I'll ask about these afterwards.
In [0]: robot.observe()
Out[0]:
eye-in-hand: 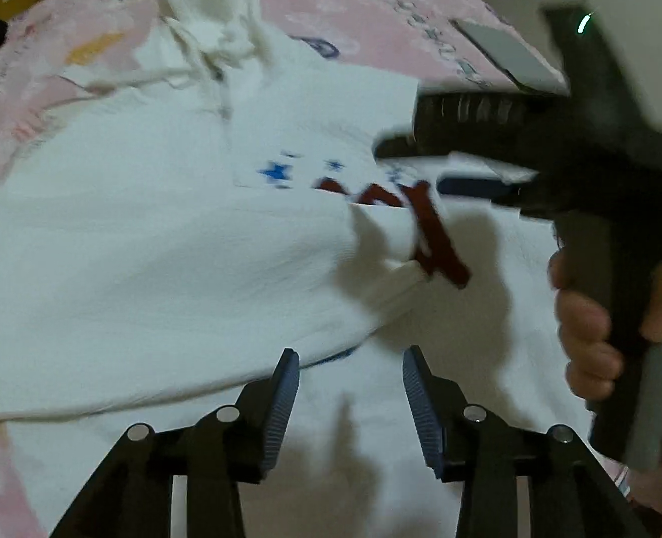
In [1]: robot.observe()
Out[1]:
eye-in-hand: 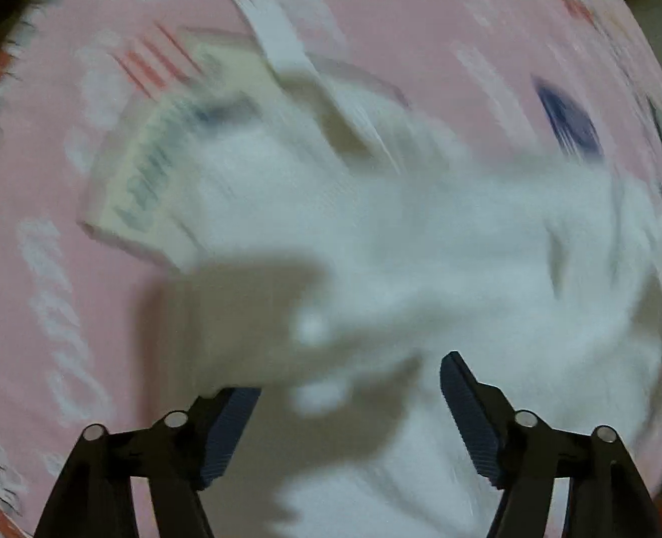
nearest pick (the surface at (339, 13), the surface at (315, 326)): The surface at (315, 326).
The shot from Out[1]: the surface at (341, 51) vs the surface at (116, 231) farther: The surface at (341, 51).
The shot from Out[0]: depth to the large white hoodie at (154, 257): 20.0 centimetres.
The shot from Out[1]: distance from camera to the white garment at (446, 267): 17.3 centimetres.
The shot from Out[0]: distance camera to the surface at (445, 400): 8.3 centimetres.
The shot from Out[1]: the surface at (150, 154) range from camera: 16.0 centimetres.
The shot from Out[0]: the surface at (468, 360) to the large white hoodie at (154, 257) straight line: 24.7 centimetres.
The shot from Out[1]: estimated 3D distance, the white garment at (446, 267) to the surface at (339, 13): 21.4 centimetres.
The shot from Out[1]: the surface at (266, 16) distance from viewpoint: 17.4 centimetres.
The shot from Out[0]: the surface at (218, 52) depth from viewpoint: 26.8 centimetres.
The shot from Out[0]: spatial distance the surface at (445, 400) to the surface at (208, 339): 15.7 centimetres.
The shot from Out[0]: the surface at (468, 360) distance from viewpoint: 21.4 centimetres.
